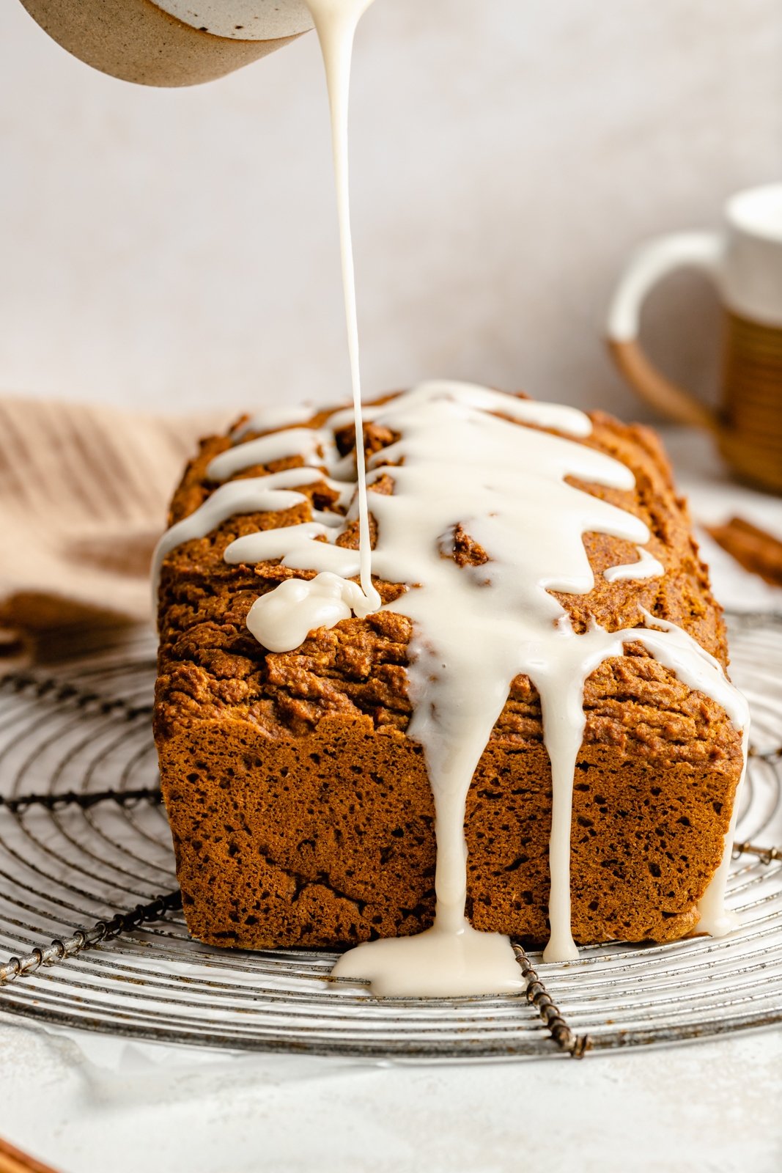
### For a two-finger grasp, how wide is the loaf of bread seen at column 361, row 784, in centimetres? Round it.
About 12 centimetres, judging by the image.

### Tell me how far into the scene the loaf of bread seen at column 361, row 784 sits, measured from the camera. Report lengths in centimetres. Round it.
Somewhere near 42 centimetres.

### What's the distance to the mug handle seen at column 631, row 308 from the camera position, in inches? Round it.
Estimated at 27 inches.

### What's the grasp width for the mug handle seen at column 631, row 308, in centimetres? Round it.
Close to 4 centimetres.

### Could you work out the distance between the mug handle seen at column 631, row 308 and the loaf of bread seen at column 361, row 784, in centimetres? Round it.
approx 32 centimetres

